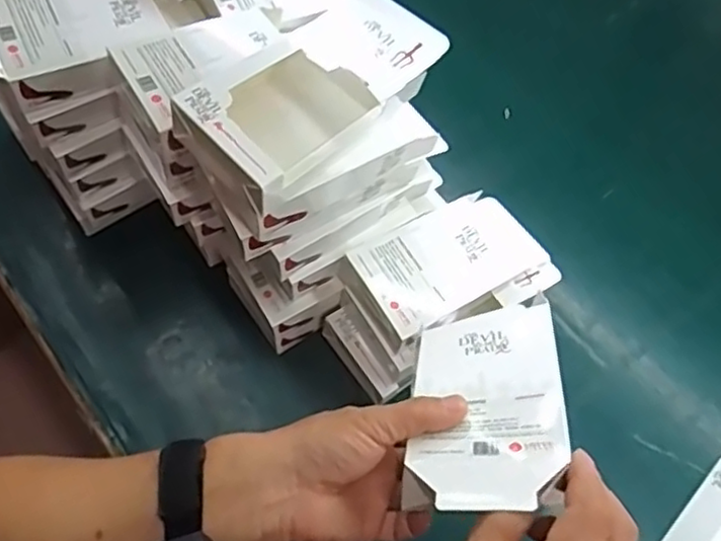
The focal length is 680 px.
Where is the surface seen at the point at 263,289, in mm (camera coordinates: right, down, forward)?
(-89, 17, 629)

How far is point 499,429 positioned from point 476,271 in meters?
0.215

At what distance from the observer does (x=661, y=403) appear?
676 mm

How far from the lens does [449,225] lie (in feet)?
2.037

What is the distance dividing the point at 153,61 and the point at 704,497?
608mm

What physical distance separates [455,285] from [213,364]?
10.26 inches

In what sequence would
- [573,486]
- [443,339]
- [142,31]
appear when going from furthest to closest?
[142,31] → [443,339] → [573,486]

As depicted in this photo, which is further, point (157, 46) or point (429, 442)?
point (157, 46)

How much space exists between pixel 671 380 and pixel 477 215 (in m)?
0.269

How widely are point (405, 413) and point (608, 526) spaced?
5.01 inches

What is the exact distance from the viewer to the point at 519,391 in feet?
1.416

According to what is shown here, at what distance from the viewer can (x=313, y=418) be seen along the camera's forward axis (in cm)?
41.1

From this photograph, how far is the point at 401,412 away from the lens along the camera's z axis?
1.360ft

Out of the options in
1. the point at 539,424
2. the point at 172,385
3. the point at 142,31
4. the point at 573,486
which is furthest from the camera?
the point at 172,385

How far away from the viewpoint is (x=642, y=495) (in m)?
0.629

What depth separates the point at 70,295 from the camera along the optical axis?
70.8 cm

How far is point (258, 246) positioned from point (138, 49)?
7.11 inches

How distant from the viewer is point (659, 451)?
25.60 inches

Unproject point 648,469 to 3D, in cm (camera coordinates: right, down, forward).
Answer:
(27.2, 18.8, 64.3)

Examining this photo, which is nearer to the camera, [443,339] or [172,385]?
[443,339]

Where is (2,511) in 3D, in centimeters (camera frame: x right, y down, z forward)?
(-19.5, 13.1, 37.0)

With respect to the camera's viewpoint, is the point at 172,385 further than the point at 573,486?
Yes

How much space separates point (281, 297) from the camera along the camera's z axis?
62.5 centimetres
